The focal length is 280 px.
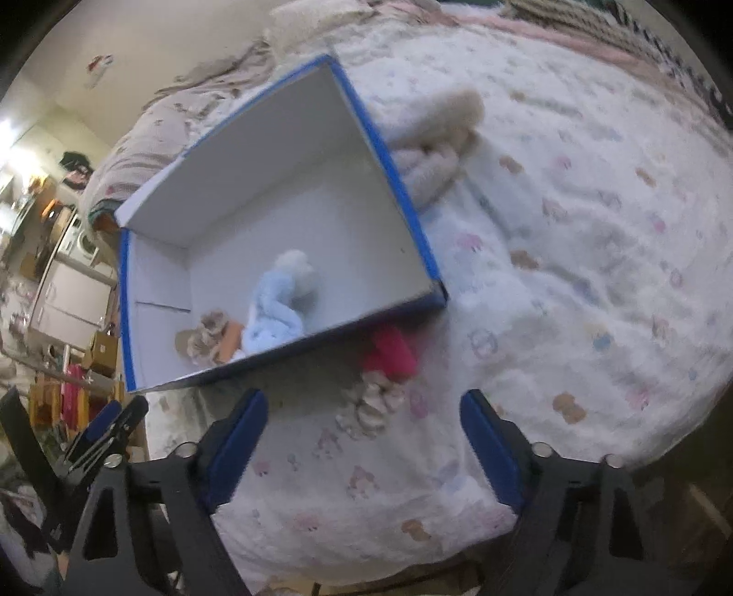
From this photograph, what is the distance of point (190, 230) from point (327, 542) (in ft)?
1.39

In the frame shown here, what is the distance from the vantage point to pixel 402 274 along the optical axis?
259mm

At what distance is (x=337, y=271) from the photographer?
280 millimetres

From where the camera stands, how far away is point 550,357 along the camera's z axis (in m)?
0.19

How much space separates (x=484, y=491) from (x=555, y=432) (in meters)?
0.07

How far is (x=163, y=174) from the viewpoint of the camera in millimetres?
355

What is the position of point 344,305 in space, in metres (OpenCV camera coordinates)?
(-0.020, -0.012, 0.273)

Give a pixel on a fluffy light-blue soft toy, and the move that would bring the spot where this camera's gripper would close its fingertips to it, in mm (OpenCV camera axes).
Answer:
(275, 312), offset (-75, -41, 97)

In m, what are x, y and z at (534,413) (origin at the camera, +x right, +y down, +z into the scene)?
(0.132, 0.074, 0.181)

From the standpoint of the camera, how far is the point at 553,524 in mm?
41

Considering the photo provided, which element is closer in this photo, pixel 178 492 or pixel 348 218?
pixel 178 492

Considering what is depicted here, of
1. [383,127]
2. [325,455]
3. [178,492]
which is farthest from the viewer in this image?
[383,127]

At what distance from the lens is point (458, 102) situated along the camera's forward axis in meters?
0.21

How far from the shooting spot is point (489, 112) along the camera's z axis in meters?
0.28

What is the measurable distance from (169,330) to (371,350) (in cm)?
27.7

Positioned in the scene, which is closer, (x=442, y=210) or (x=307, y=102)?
(x=307, y=102)

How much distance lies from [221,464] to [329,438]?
0.18 metres

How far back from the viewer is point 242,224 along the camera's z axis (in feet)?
1.10

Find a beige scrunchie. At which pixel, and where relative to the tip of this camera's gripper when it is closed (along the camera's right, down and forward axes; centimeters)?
(371, 406), offset (0.5, 3.8, 9.8)
